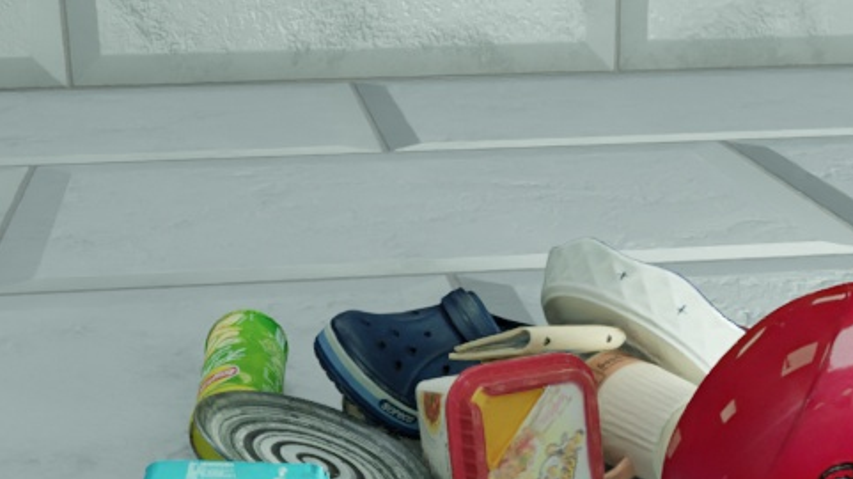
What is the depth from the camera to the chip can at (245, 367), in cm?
130.7
